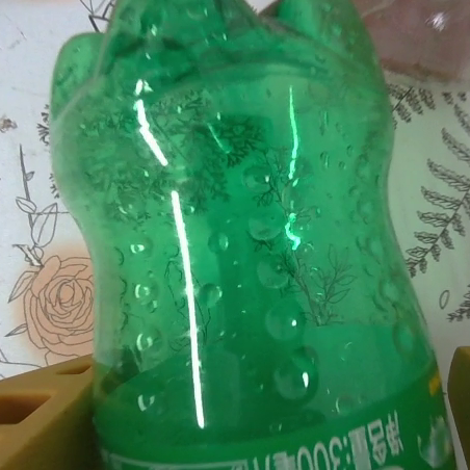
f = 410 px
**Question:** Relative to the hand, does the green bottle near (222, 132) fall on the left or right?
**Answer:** left

